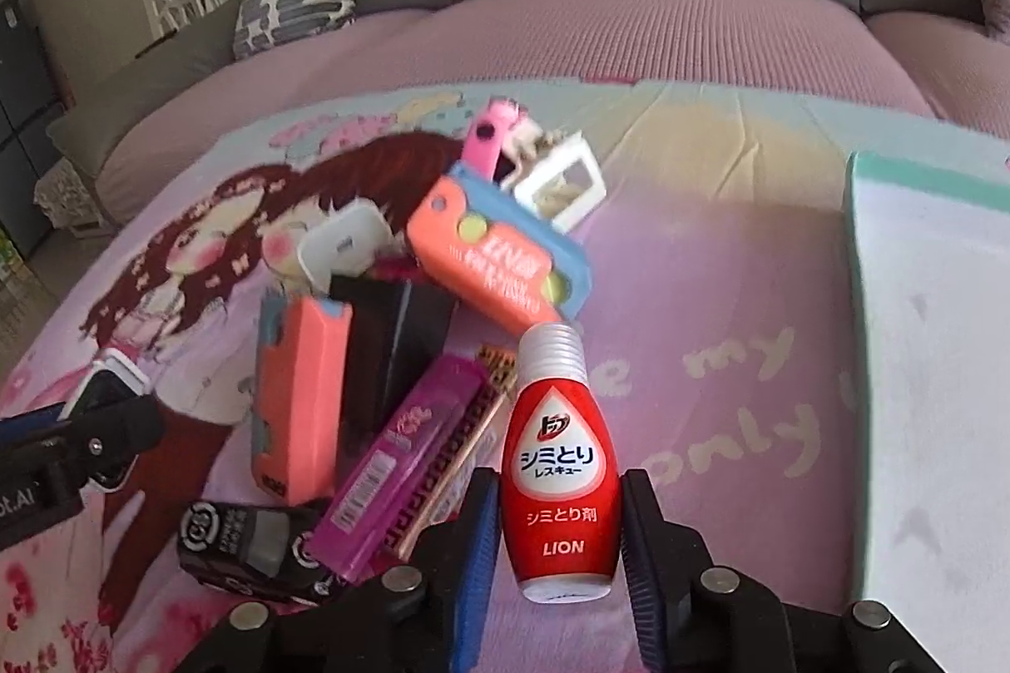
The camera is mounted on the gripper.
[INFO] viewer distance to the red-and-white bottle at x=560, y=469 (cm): 10.6
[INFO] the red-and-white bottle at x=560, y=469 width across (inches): 1.0
